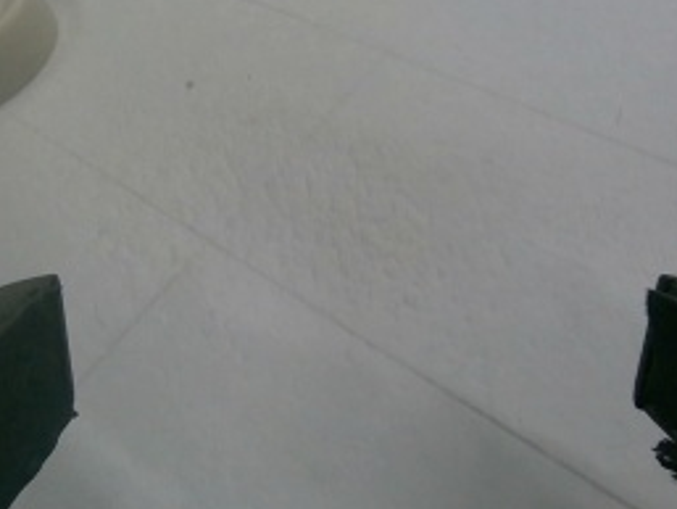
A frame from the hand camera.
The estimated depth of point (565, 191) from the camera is 16.8 centimetres.
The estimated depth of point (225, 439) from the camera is 13.5 centimetres.
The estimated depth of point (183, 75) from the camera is 20.1 centimetres.
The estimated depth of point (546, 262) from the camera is 15.6 centimetres.
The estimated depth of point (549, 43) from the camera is 19.9 centimetres.
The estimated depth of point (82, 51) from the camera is 21.2 centimetres.
